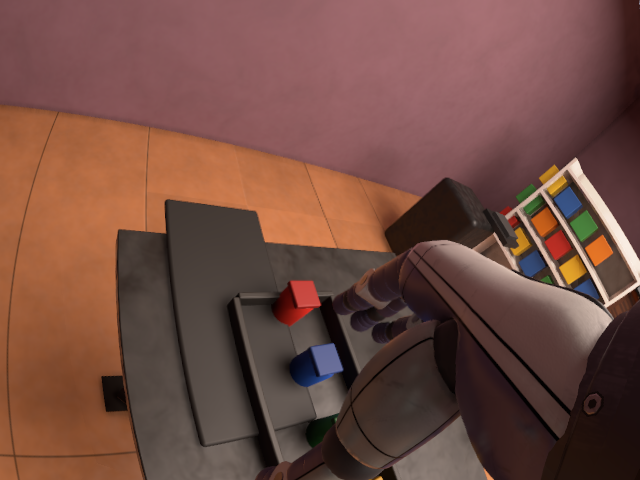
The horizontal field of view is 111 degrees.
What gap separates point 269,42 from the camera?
57.26 inches

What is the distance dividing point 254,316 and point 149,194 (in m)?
1.283

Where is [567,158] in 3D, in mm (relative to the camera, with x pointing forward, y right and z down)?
(3593, 3434, -1131)

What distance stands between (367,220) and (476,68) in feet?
4.552

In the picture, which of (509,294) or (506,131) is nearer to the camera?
(509,294)

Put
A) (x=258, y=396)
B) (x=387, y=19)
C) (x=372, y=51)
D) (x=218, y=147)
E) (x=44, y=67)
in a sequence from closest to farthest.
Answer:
(x=258, y=396)
(x=44, y=67)
(x=387, y=19)
(x=372, y=51)
(x=218, y=147)

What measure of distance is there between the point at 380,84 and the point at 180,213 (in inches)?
73.34

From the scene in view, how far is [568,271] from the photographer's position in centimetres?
216.0

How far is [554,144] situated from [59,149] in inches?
180.16

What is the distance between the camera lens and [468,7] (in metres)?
1.500

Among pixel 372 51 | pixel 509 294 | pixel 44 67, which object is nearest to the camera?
pixel 509 294

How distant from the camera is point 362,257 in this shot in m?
0.579

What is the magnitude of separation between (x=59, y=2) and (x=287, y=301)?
1620 millimetres

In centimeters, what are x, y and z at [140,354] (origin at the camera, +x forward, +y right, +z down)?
(27.7, -17.6, 11.2)

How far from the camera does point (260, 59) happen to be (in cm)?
152.5

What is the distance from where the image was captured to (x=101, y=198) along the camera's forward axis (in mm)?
1220

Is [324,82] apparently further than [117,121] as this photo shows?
Yes

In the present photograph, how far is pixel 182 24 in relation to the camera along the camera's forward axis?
1.212 metres

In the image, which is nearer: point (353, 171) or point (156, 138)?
point (156, 138)

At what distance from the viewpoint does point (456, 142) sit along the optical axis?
2.639 m

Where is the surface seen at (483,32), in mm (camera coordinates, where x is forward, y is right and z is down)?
(1681, 1070, -1358)

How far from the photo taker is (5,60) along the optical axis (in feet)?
2.929

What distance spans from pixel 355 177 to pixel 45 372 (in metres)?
2.421
